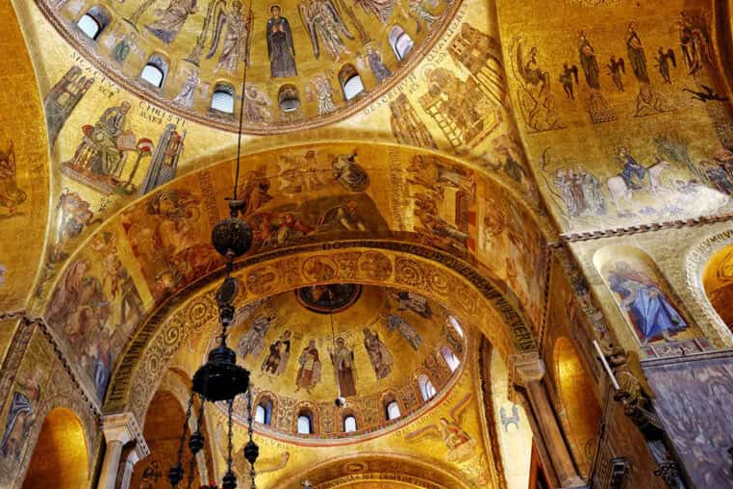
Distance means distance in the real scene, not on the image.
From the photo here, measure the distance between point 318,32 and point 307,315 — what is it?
27.3 feet

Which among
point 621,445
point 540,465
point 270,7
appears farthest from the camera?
point 270,7

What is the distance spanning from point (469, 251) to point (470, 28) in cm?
436

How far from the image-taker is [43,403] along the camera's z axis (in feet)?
33.5

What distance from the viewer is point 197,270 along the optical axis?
14157 millimetres

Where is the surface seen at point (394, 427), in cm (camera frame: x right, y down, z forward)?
(77, 497, 1859)

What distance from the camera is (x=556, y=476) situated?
36.1ft

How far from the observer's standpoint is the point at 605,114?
12112 millimetres

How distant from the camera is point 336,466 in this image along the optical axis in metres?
18.5

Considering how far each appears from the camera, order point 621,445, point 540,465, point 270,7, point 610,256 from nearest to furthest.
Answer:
1. point 621,445
2. point 610,256
3. point 540,465
4. point 270,7

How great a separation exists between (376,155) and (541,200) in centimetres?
355

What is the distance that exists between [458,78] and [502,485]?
393 inches

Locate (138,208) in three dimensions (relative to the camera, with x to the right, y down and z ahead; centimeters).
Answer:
(-424, -67, 1259)

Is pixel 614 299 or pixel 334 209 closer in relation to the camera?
pixel 614 299

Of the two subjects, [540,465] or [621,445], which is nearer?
[621,445]

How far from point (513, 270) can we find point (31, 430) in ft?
27.3

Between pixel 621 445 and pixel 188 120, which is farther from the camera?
pixel 188 120

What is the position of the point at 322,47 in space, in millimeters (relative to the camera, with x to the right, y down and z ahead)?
(-978, -4397, 15001)

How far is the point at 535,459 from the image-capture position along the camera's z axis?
13.1 m

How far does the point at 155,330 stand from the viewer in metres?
13.2

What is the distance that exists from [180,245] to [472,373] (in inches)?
320

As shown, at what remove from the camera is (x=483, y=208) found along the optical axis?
1275cm

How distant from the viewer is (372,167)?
1363cm
